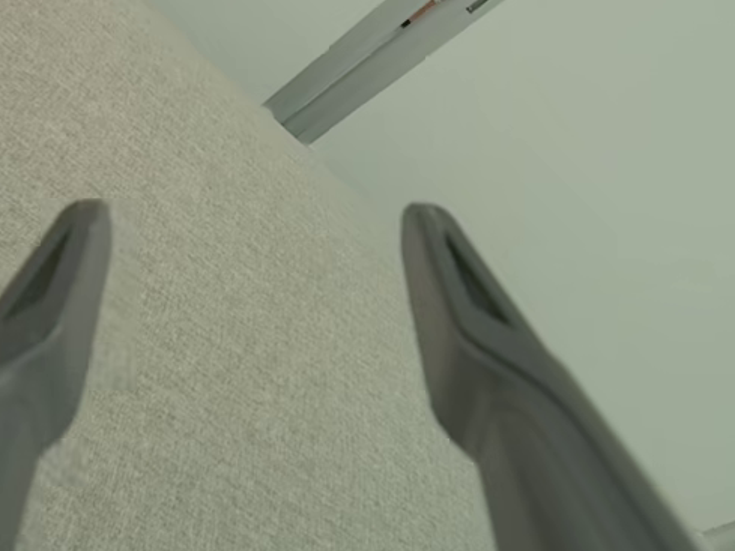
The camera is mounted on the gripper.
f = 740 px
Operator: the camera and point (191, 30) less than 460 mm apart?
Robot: No
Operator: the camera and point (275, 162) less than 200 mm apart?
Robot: No
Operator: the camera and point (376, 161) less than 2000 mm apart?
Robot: Yes
